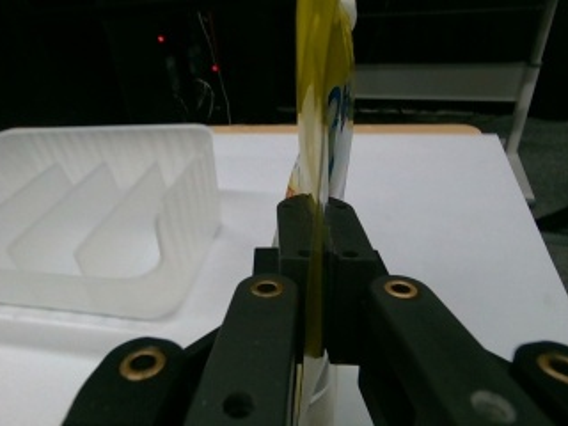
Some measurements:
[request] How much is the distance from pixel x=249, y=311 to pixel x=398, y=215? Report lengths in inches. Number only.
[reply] 12.0
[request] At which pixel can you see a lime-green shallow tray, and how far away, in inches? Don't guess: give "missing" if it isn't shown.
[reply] missing
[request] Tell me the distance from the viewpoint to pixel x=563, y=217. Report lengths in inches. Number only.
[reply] 46.9
